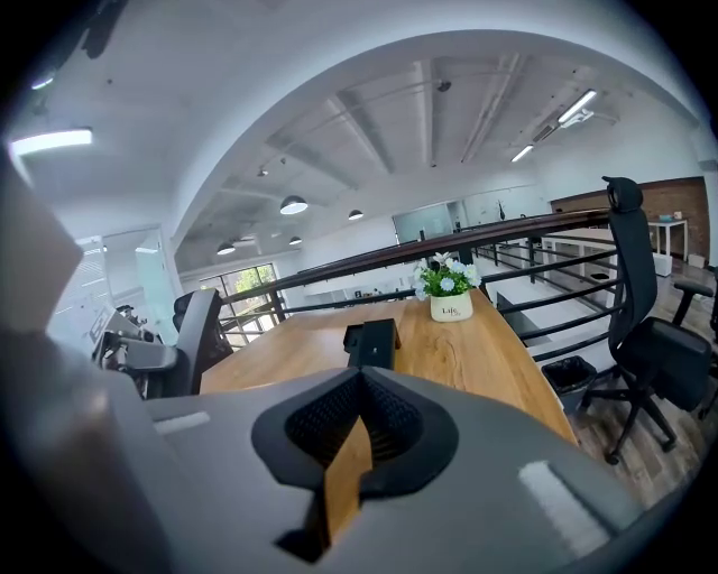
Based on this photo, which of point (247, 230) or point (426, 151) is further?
point (247, 230)

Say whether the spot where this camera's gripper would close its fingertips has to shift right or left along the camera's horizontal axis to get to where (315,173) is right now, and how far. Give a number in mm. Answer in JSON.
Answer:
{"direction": "left", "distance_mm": 1106}

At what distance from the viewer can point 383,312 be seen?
671 mm

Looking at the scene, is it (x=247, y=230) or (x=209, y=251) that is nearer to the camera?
(x=209, y=251)

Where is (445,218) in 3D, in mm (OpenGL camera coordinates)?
(2566, 2053, -4703)

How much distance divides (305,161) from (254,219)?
8.526 feet

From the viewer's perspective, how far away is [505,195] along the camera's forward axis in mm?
3609

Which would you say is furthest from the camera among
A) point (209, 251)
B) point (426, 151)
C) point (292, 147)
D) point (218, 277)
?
point (218, 277)

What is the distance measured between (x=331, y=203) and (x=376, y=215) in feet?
4.916

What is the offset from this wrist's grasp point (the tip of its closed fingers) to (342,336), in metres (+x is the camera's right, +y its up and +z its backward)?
(-0.059, -0.124, -0.456)

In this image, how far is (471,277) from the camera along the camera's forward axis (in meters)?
0.380

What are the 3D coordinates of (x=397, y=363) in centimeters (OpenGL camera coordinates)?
(7.9, -17.6, -35.4)

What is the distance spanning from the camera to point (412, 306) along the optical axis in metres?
0.641

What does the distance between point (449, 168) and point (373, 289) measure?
417.2cm

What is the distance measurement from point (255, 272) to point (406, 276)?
487.1 cm

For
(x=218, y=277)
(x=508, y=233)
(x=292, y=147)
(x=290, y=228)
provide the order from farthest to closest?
(x=290, y=228)
(x=218, y=277)
(x=292, y=147)
(x=508, y=233)

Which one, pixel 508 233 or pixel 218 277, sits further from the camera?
pixel 218 277

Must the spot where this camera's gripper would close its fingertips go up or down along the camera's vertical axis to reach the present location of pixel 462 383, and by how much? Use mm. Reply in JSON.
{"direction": "down", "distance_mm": 121}

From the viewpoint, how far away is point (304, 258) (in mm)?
5883

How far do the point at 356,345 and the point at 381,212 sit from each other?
5.303 m

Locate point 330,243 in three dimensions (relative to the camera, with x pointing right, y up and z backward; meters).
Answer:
(-1.065, 1.390, -5.580)

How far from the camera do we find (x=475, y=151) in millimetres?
3060

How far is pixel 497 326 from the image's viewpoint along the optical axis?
1.159 ft

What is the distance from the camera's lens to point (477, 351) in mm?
307

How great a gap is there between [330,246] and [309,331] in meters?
5.193

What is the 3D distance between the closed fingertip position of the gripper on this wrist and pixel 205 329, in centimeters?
16.7

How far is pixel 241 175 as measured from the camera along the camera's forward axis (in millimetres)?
2664
